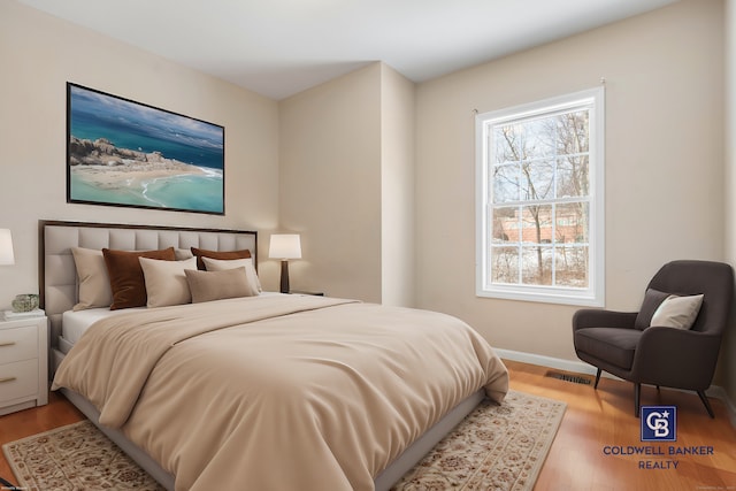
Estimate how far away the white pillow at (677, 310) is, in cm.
239.3
